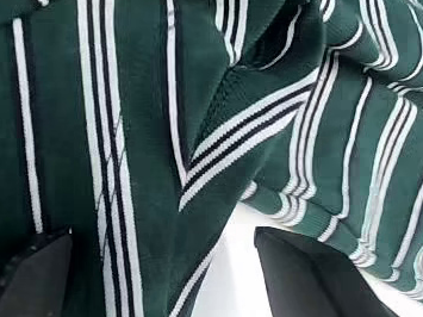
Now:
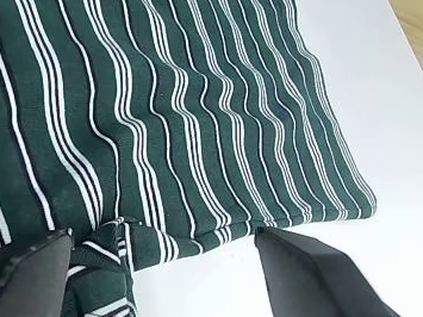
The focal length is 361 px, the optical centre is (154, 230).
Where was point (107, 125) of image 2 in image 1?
moved
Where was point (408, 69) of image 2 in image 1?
out of view
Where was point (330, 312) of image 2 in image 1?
on the gripper
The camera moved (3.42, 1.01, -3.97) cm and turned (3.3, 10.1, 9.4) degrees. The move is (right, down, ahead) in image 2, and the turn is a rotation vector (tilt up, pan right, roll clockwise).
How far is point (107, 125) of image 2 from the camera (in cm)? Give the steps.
Match in image 1: it moved, so can't triangulate
Estimated depth ≈ 15.7 cm
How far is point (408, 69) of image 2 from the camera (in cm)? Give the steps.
Match in image 1: out of view, so can't triangulate
Estimated depth ≈ 40.1 cm
